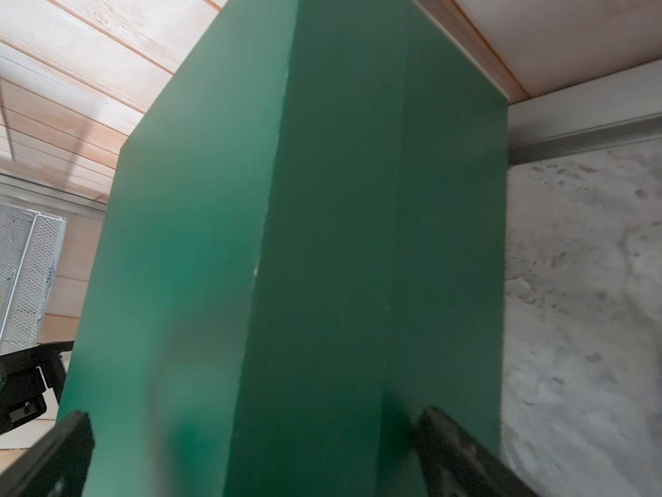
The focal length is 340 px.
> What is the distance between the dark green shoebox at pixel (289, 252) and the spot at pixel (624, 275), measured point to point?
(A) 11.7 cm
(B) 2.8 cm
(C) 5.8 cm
A
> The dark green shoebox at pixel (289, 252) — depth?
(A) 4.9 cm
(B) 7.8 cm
B
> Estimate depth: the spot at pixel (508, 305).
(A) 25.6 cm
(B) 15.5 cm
B
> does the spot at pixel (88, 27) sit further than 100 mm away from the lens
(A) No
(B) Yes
B
